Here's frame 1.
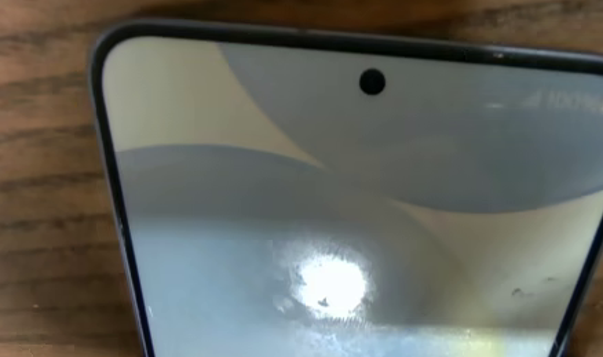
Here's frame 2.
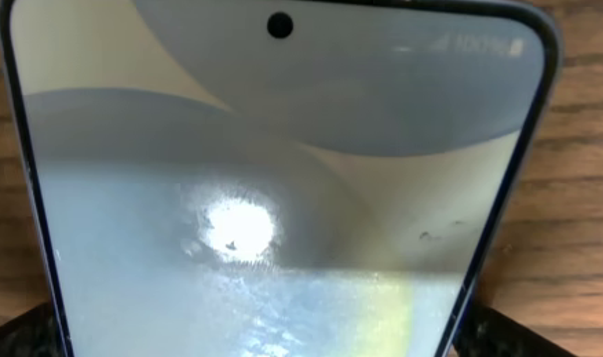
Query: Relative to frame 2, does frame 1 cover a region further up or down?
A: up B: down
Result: A
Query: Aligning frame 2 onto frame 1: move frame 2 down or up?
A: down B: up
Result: A
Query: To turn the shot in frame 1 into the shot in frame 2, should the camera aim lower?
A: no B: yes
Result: B
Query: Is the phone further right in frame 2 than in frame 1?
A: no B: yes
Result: A
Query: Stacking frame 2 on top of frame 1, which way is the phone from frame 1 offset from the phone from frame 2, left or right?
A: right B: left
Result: A
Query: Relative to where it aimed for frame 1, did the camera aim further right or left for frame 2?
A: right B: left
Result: A
